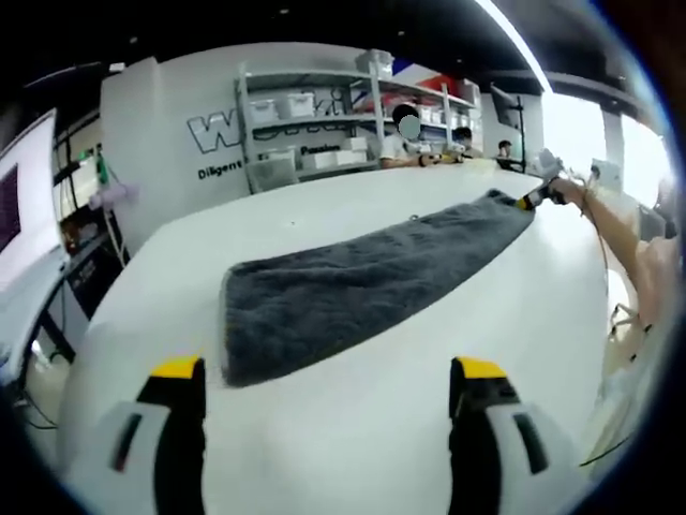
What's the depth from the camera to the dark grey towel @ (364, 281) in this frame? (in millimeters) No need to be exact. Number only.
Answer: 244
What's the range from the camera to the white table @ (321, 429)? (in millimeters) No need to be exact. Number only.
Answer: 119
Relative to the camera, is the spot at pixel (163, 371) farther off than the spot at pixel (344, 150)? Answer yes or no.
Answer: No
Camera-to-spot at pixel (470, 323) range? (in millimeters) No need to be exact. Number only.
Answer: 183
